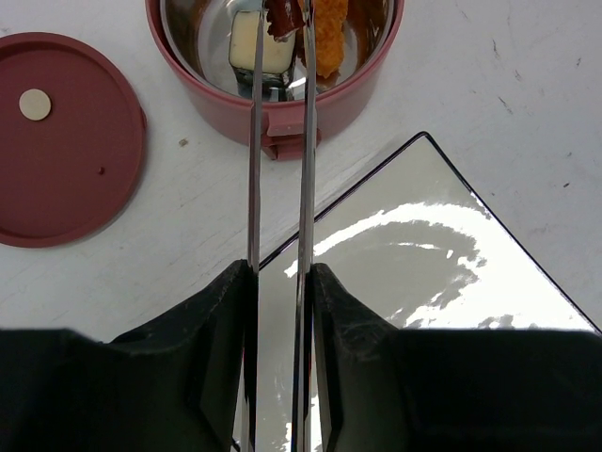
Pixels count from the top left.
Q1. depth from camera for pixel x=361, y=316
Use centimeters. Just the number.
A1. 9.0

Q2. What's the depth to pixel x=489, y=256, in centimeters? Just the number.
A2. 23.2

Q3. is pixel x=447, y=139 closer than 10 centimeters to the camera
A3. No.

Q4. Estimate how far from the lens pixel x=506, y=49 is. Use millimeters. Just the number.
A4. 265

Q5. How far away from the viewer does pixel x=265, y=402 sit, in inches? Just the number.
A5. 8.9

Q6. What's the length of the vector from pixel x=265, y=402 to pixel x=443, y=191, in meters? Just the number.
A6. 0.172

